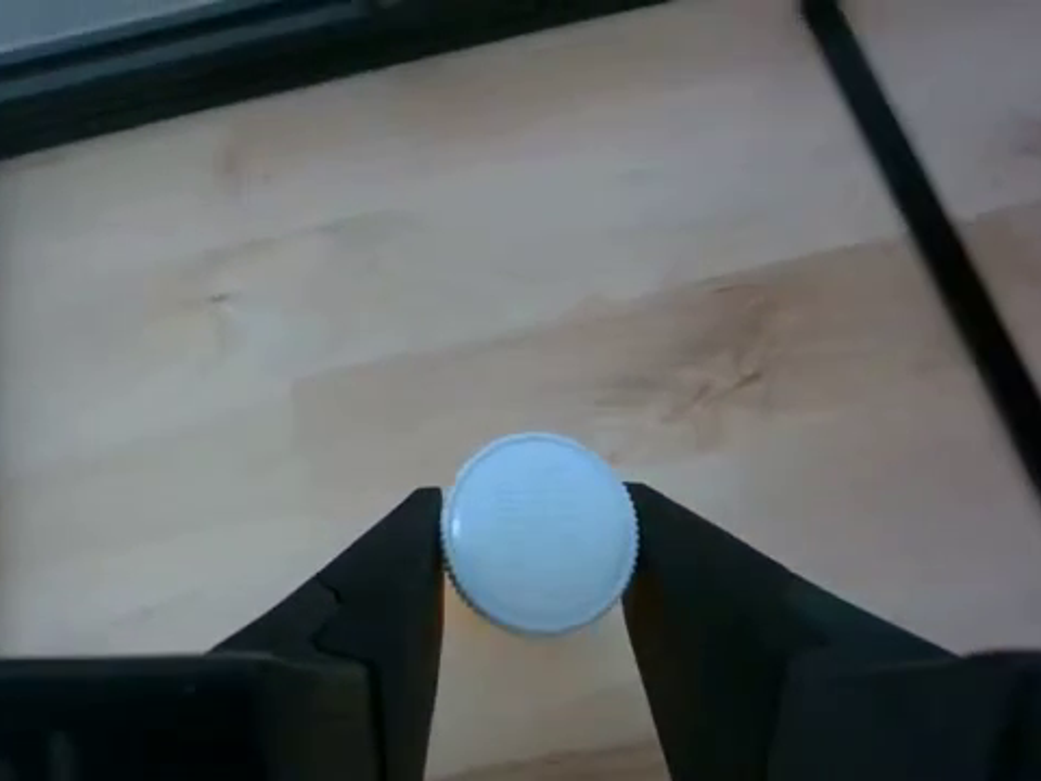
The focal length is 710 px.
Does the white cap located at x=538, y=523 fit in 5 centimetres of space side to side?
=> Yes
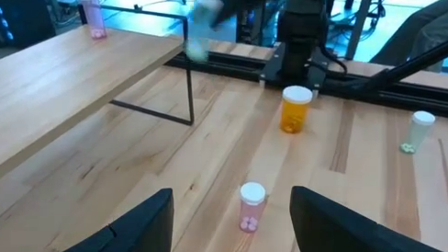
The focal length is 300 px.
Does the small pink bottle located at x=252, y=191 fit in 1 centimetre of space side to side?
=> No
